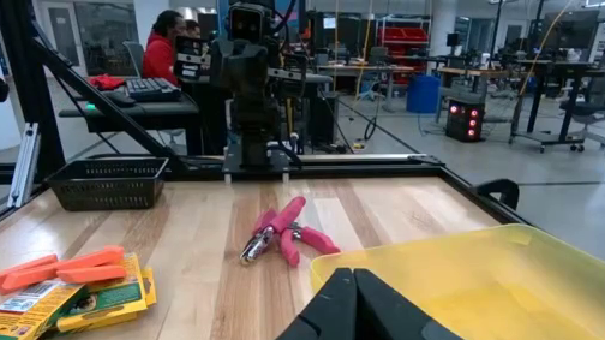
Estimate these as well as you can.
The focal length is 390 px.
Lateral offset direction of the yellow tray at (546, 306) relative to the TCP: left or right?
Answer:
right
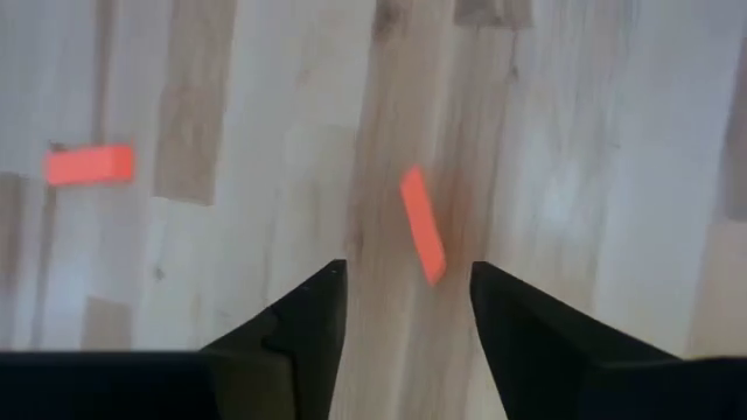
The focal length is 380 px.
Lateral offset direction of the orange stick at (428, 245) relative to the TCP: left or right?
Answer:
right
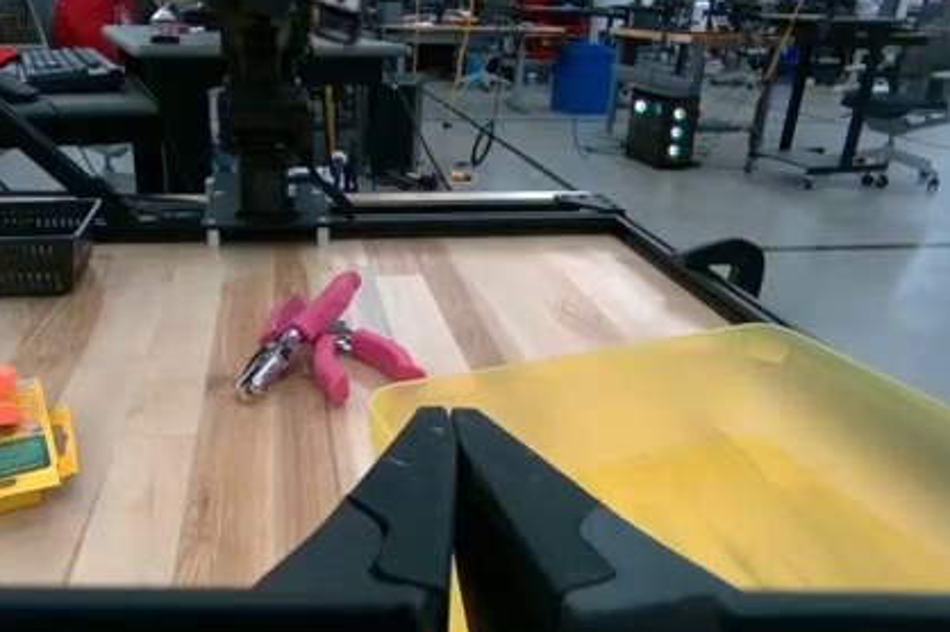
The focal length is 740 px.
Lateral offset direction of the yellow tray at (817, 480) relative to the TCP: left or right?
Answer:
right
